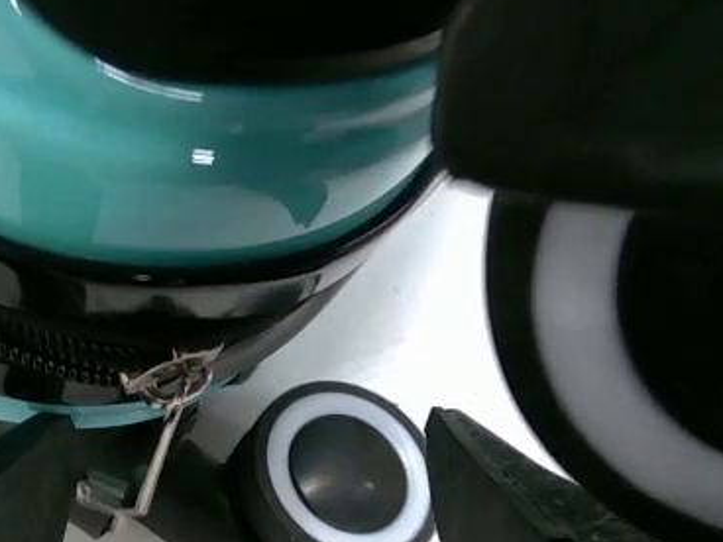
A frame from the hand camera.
[INFO] distance camera to the spot at (574, 541): 0.083 metres
[INFO] deeper of the smaller black-and-white wheel @ (333, 484) and the spot at (179, 6): the smaller black-and-white wheel @ (333, 484)
[INFO] the spot at (164, 246) z distance from camera: 0.099 metres
[INFO] the spot at (130, 376) z distance from camera: 0.116 metres
[INFO] the spot at (490, 454) camera distance: 0.116 metres
[INFO] depth at the spot at (191, 99): 0.084 metres
[INFO] viewer distance to the spot at (28, 436): 0.120 metres
